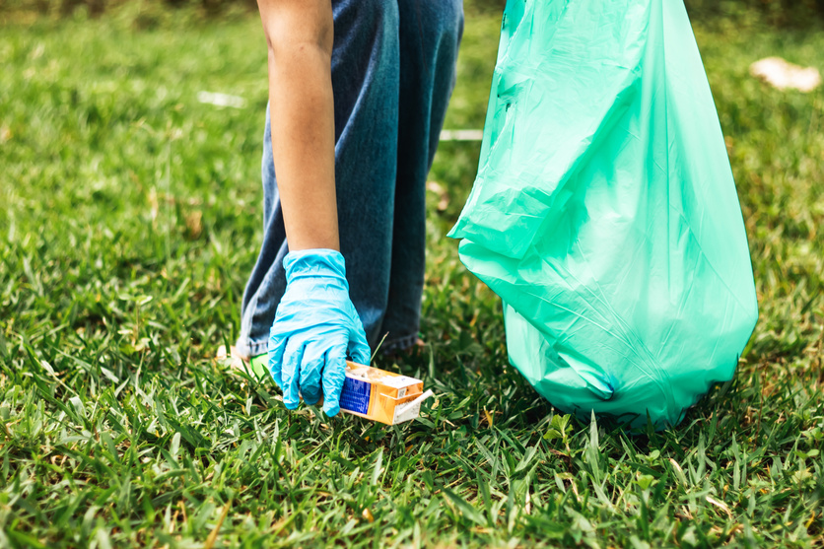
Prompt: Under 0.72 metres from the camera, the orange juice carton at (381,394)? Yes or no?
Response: No

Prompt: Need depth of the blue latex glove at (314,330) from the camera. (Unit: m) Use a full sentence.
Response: The blue latex glove at (314,330) is at a depth of 1.128 metres.

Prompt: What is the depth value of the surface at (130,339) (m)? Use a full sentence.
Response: From where the picture was taken, the surface at (130,339) is about 1.409 metres away.

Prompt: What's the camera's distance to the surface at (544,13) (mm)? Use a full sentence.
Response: Measured from the camera, the surface at (544,13) is 1151 millimetres away.

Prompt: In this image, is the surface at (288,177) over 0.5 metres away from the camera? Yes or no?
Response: Yes

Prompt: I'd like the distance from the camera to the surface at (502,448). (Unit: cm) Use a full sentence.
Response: The camera sees the surface at (502,448) at a depth of 116.0 centimetres.

